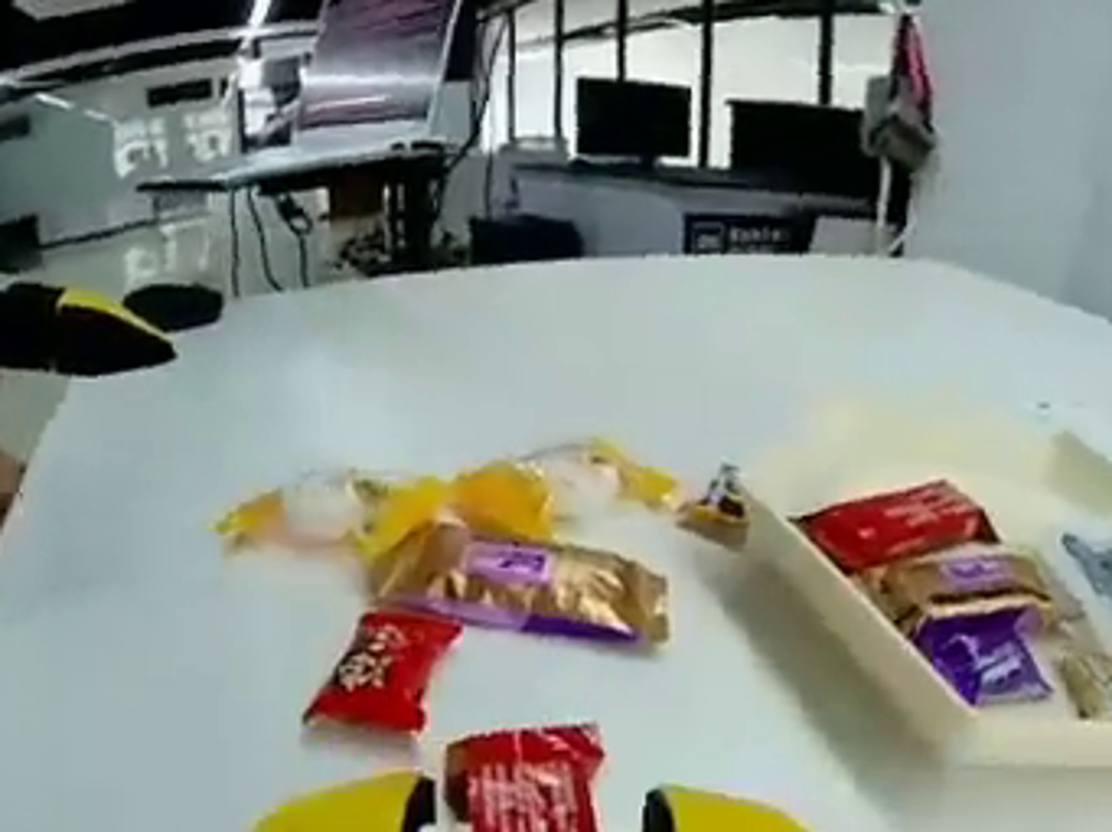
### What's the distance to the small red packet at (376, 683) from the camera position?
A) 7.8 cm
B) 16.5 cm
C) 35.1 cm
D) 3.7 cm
B

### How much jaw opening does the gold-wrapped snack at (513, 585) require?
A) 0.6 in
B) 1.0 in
B

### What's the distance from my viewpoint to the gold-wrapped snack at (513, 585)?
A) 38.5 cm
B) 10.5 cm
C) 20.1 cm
C

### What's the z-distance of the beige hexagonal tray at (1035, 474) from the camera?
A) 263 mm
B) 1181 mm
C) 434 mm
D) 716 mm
A

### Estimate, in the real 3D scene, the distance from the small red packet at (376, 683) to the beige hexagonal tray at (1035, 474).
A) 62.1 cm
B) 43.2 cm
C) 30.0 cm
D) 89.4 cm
C

